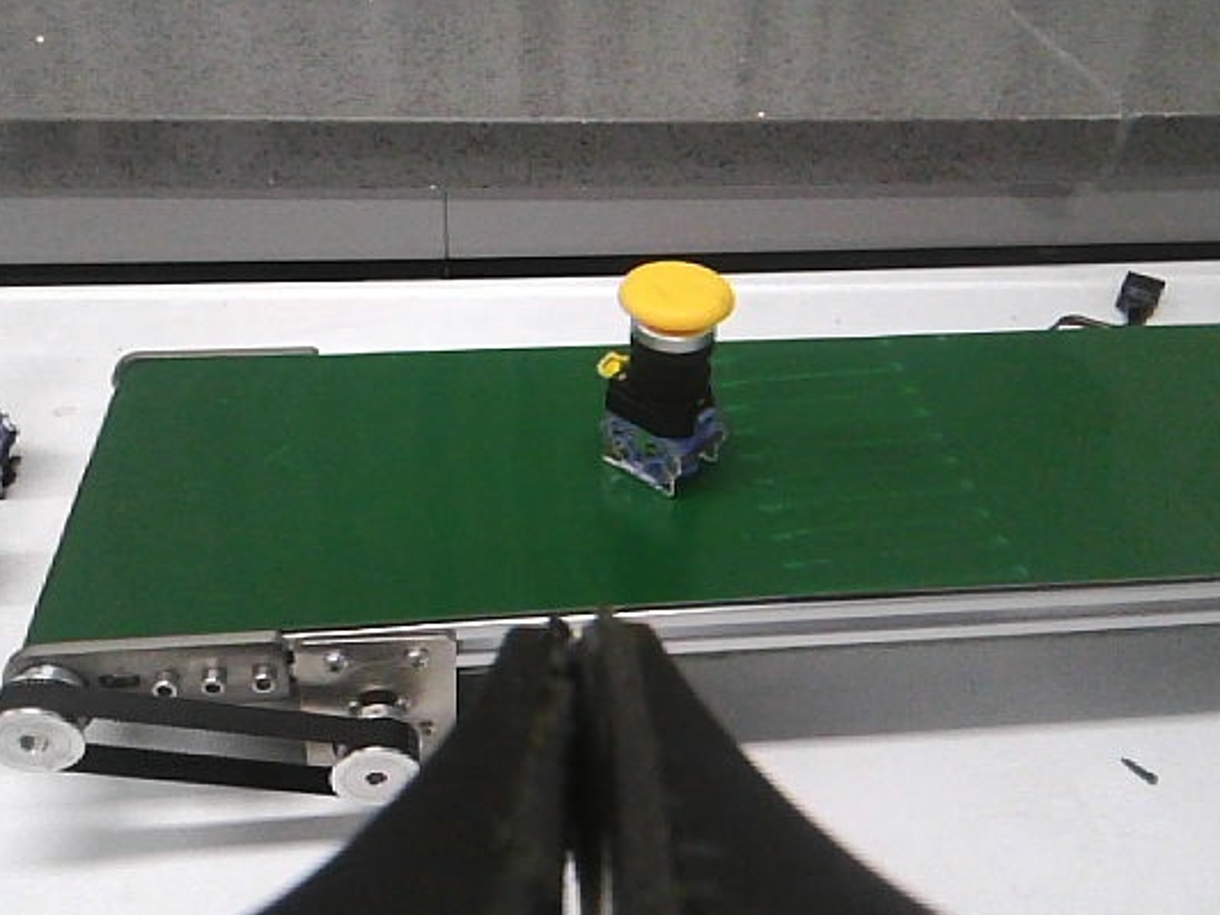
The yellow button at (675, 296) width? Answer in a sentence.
In reality, the yellow button at (675, 296) is 0.036 m wide.
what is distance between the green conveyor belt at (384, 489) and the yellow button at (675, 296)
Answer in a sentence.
The green conveyor belt at (384, 489) and the yellow button at (675, 296) sit about 0.122 m from each other.
